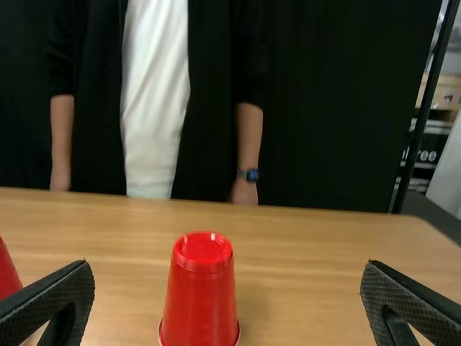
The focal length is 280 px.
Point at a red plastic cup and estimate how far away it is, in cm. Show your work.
Location: (200, 309)
Edge pixels: (168, 289), (234, 289)
Size in the image = 234 − 168 = 66 px
Physical size ≈ 6.6 cm
Distance from the camera = focal length × physical size / size in the image = 280 × 6.6 / 66 = 28.0 cm
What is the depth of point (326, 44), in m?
0.777
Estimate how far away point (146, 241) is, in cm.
49.3
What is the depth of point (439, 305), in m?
0.062
